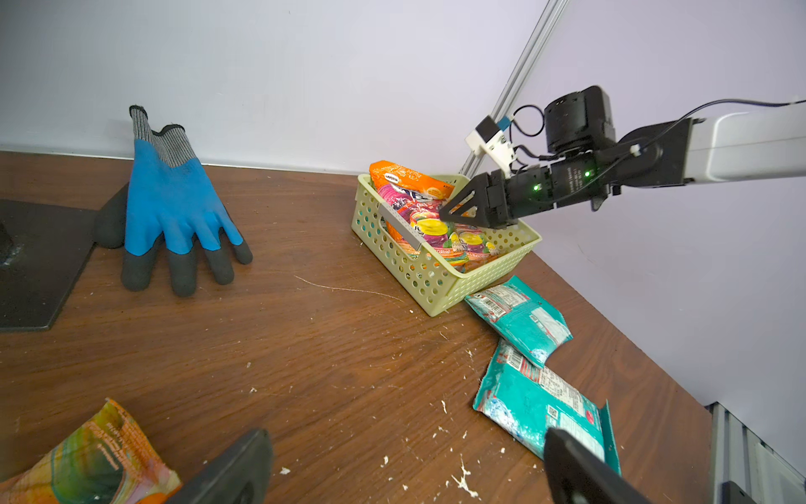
### If paint floods the photo upward from the bottom, does the teal glossy candy packet seen at (513, 308) stay clear of it longer than the orange packet seen at (387, 172)?
No

### From the camera's view, the orange packet seen at (387, 172) is on which side of the teal glossy candy packet seen at (513, 308): left or right?
Left

### If you're looking at the teal glossy candy packet seen at (513, 308) in the image and want to look at the orange packet seen at (387, 172) next, which way do you shift your gaze, right or left?
Left

